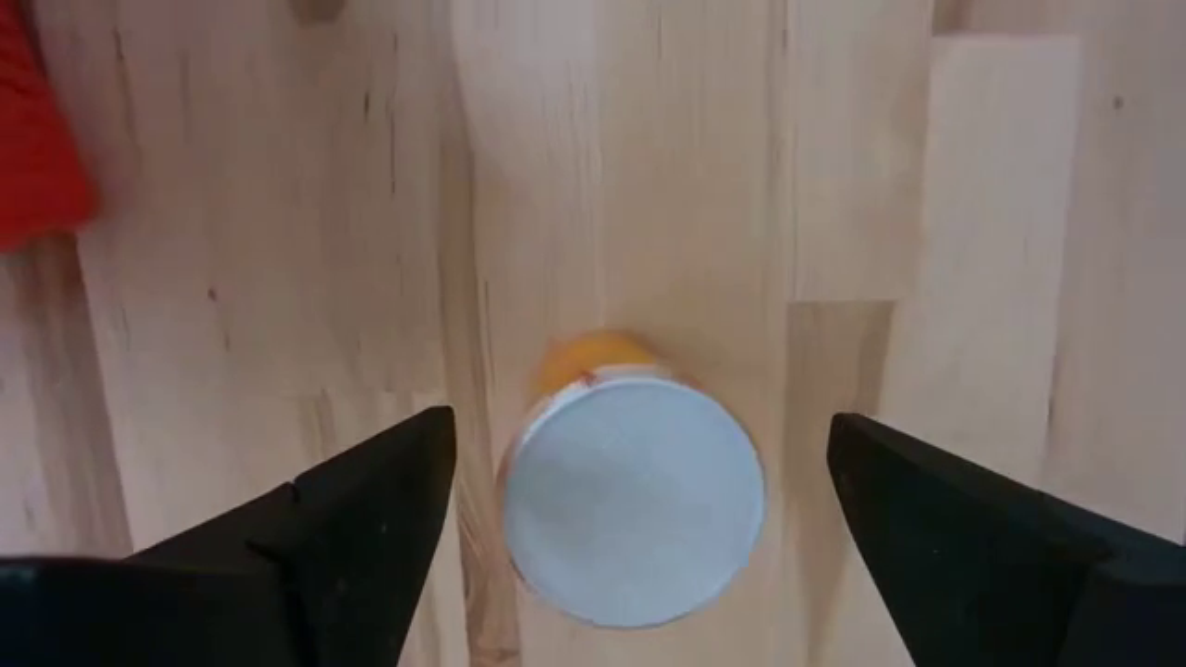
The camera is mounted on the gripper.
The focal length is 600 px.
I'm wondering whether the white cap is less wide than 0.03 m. nope
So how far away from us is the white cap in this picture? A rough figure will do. 0.10 m
